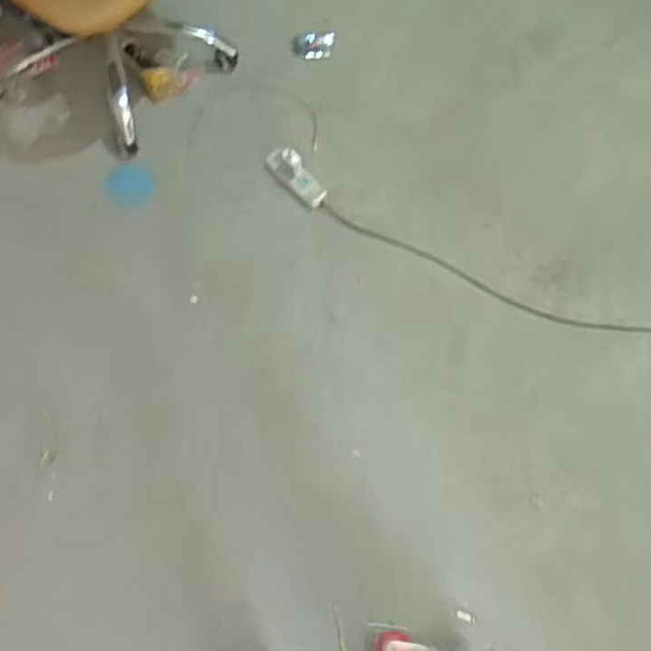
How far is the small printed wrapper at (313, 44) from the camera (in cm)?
173.6
